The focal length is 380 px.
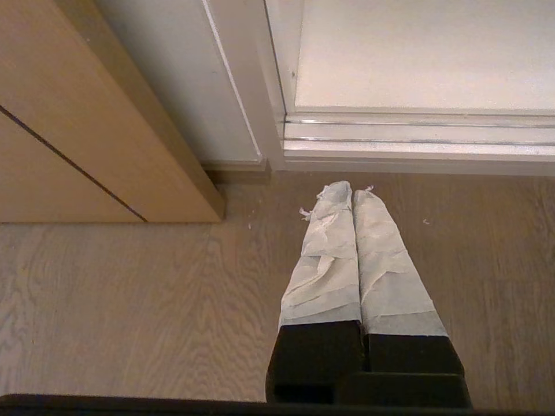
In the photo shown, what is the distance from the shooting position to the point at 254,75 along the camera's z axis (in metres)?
0.562

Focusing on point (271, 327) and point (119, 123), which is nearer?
point (119, 123)

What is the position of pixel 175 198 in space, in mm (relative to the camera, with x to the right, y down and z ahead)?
(-175, -17, 672)

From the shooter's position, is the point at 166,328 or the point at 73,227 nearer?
the point at 166,328

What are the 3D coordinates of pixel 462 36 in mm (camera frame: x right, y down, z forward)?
(421, -392, 814)

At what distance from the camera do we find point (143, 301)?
760 millimetres

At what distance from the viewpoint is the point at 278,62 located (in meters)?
0.678

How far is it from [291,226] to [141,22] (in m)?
0.452

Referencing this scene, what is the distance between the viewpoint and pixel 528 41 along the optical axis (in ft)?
2.583

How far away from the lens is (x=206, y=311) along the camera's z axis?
2.413ft

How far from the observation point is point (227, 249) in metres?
0.780

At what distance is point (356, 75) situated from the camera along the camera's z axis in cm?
80.8

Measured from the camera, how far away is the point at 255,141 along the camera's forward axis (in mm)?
726

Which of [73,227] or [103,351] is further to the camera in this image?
[73,227]

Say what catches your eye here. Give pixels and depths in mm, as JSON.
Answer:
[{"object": "floor", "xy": [87, 300], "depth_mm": 777}]

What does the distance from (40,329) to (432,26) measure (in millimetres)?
1052

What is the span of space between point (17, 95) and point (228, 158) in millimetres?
382

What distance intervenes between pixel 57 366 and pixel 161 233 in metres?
0.308
